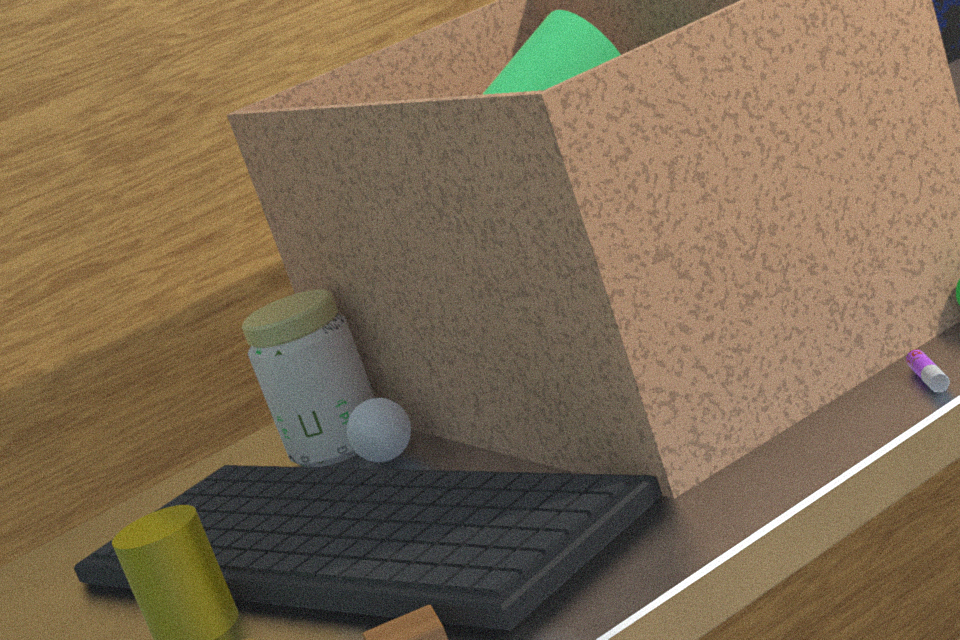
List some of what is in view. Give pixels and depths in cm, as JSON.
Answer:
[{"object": "jar", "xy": [308, 374], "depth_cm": 108.8}, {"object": "ball", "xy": [378, 430], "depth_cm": 106.1}]

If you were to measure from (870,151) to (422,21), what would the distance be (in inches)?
26.50

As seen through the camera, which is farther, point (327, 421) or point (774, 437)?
point (327, 421)

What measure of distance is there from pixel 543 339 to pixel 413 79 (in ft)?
1.14

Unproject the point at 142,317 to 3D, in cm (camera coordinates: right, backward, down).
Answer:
(-27.5, -141.4, -0.2)

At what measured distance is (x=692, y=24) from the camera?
0.87 meters

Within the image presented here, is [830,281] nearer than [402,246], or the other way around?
[830,281]

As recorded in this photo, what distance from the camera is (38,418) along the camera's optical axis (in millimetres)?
1372

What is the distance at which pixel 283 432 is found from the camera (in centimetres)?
111.3

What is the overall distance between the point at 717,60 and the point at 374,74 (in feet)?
1.23

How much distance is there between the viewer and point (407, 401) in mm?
1111

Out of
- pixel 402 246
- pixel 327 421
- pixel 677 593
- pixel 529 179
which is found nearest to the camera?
pixel 677 593

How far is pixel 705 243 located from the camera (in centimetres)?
88.8

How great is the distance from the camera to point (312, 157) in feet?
3.51

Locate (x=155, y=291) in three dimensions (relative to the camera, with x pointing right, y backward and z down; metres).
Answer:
(-0.265, -1.418, -0.023)

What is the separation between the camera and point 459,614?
82.7 cm

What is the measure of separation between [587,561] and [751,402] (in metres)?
0.13

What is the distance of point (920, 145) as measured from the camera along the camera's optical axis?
3.154 ft
